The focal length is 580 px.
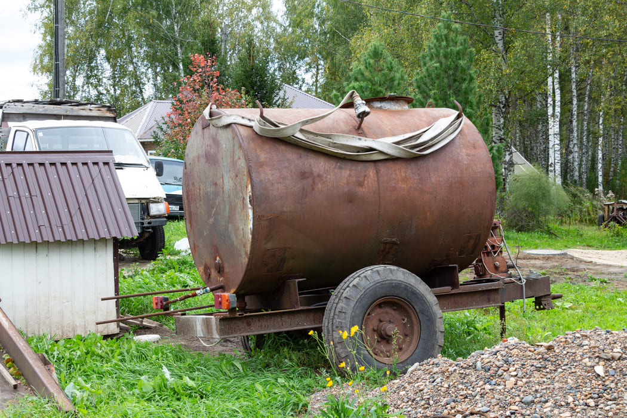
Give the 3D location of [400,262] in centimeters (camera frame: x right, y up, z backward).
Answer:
(78, -47, -516)

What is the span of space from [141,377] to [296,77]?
36.7 metres

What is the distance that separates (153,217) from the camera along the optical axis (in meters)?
9.92

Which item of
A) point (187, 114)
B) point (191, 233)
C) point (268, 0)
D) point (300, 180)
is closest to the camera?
point (300, 180)

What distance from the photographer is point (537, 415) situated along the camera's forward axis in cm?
340

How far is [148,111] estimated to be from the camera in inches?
1297

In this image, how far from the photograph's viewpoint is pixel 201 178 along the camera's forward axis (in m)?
5.19

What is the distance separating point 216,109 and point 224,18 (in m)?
33.2

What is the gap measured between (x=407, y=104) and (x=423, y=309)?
2120 mm

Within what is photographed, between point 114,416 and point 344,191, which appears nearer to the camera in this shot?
point 114,416

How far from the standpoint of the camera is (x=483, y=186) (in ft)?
17.3

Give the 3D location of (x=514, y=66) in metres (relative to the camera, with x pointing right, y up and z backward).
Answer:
(6.15, 4.36, -17.78)

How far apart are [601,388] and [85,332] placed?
4.76 meters

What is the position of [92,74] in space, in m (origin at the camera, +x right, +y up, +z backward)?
(-14.69, 8.93, -38.69)

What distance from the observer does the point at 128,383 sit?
14.9 ft

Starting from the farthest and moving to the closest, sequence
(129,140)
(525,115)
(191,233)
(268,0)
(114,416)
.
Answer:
(268,0) > (525,115) > (129,140) > (191,233) > (114,416)

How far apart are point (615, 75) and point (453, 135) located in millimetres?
23491

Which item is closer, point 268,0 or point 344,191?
point 344,191

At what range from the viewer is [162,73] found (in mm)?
38656

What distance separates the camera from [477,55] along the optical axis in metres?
18.0

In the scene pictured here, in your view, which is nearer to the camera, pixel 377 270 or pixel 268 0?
pixel 377 270

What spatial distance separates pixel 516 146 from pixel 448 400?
1267 inches

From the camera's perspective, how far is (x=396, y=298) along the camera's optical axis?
4.73 m
